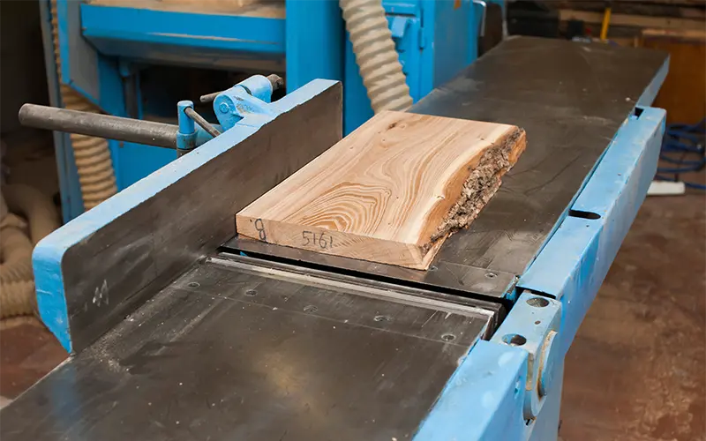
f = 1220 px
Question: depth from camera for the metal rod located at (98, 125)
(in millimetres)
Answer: Roughly 1847 millimetres.

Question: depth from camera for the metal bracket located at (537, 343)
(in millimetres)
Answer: Roughly 1440 millimetres.

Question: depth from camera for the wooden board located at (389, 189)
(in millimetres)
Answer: Roughly 1740 millimetres.

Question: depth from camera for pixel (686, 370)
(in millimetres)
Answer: Roughly 2758 millimetres.

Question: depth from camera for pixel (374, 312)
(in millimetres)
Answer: Roughly 1509 millimetres.

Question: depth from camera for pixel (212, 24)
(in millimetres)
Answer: Roughly 2610 millimetres.

